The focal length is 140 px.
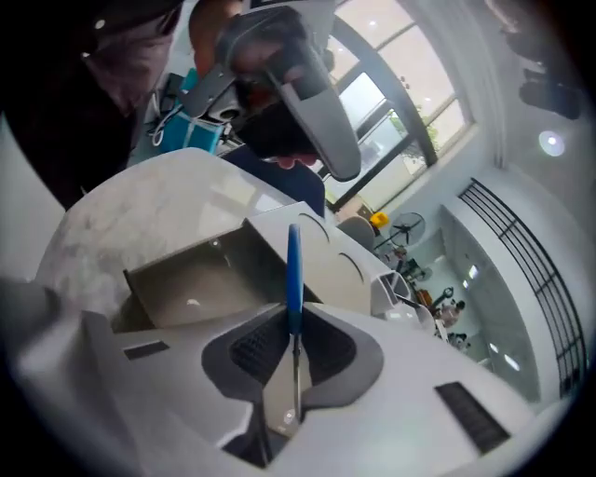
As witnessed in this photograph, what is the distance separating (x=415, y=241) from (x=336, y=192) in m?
1.991

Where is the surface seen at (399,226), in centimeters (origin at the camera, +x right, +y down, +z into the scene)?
(199.4, -18.3, 244.3)

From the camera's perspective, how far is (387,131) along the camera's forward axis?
1.960 m

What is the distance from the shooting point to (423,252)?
13.541 ft

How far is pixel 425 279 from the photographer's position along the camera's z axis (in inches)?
182.97

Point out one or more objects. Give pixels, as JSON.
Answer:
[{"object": "rectangular grey container", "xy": [182, 276]}]

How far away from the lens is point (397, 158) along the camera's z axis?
241.9 centimetres

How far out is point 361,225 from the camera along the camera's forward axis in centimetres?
70.8

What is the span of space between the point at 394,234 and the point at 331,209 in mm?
1480

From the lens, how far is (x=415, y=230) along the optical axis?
2.296 m

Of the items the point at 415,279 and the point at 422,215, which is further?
the point at 415,279

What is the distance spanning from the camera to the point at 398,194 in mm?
2904

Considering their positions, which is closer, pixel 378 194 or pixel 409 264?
pixel 378 194

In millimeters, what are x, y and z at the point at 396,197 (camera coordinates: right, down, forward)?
(2348, -923, 2926)

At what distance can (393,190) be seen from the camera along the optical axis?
296.1 centimetres

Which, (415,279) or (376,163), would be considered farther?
(415,279)

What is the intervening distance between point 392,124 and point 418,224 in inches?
76.66

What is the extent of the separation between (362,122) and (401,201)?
1.959m
